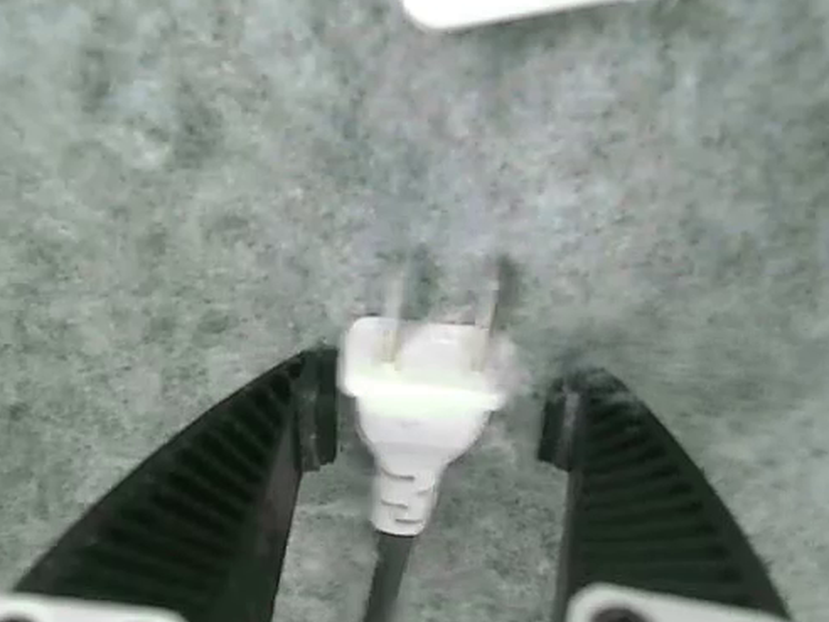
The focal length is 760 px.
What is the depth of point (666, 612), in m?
0.07
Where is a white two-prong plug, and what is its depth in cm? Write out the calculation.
Pixel: (427, 383)
Endpoints: (356, 406), (502, 406)
Span in pixels = 502 - 356 = 146 px
Real span ~ 2.4 cm
Depth = focal length * real span / span in pixels = 760 * 2.4 / 146 = 12.5 cm
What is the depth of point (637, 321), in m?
0.13
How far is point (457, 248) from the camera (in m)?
0.12
